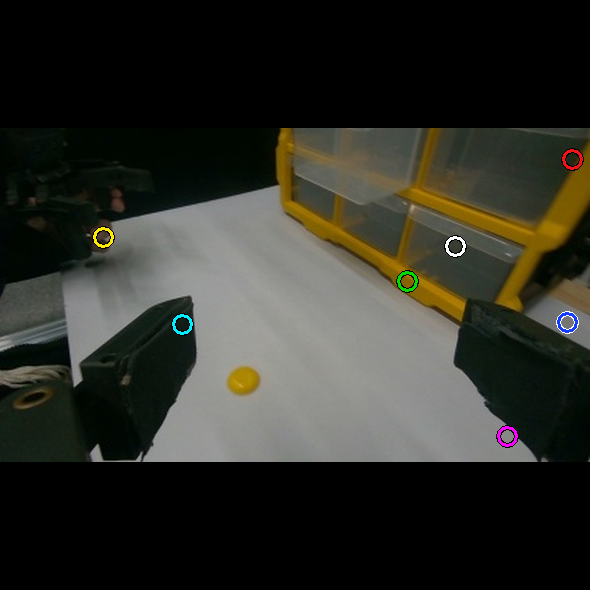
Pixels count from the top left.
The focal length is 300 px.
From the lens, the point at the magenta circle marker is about 23.7 centimetres away.
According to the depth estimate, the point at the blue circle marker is 33.4 centimetres from the camera.
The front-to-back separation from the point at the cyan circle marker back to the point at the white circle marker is 23.0 centimetres.
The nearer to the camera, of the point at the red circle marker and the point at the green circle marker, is the point at the red circle marker.
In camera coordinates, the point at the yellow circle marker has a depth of 37.8 centimetres.
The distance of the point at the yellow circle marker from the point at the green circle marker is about 38.1 centimetres.
